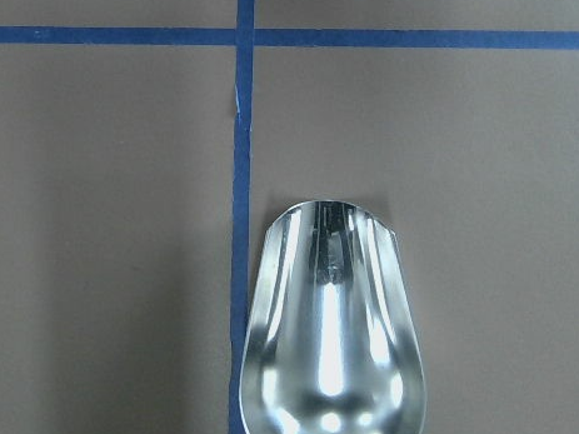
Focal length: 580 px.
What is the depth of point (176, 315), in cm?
34.6
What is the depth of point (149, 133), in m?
0.341
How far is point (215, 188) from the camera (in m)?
0.340
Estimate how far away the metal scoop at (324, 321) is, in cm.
31.8
